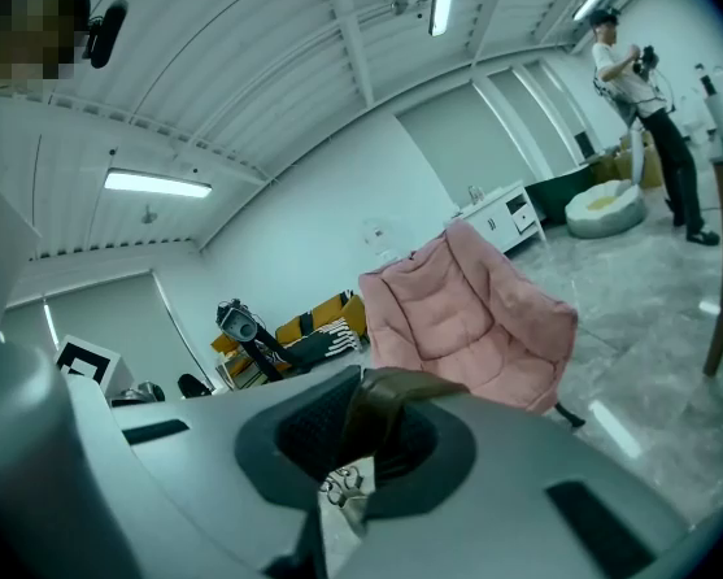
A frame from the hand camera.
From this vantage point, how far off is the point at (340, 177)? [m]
2.45 m

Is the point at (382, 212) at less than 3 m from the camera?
yes

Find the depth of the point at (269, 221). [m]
2.75 m

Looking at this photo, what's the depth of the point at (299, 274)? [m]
2.87 m

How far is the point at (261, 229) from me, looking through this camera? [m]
2.80 m

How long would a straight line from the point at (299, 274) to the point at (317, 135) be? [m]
2.04 m

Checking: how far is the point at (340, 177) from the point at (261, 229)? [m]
1.47 m

